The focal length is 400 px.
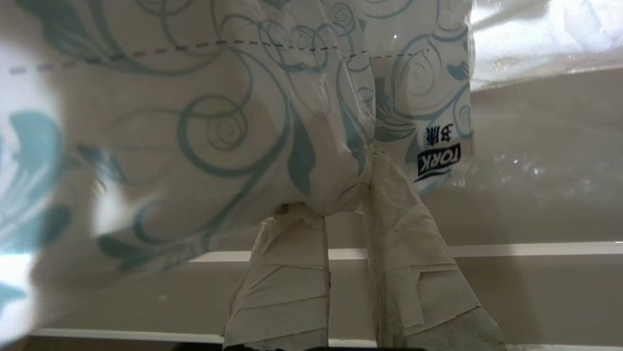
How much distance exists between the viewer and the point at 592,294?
0.226 meters

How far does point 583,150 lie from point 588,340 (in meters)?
0.126

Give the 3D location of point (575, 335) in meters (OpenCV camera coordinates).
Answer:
(0.146, 0.088, 0.219)

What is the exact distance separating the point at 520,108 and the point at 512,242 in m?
0.112

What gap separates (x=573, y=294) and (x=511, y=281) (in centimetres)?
3.3

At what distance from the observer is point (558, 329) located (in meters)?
0.222

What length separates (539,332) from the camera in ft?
0.731

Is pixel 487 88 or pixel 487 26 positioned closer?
pixel 487 26

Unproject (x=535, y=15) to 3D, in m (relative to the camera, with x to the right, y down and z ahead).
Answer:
(0.129, -0.092, 0.229)

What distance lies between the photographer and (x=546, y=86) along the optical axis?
1.013ft

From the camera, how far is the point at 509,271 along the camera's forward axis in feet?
0.793

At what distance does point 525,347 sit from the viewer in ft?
0.724

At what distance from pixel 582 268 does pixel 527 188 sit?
5.9cm

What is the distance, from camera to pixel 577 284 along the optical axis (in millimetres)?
230

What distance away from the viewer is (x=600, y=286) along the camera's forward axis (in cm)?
22.7

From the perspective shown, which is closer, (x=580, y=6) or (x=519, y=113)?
(x=580, y=6)

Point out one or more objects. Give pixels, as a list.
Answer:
- tissue pack [257,112]
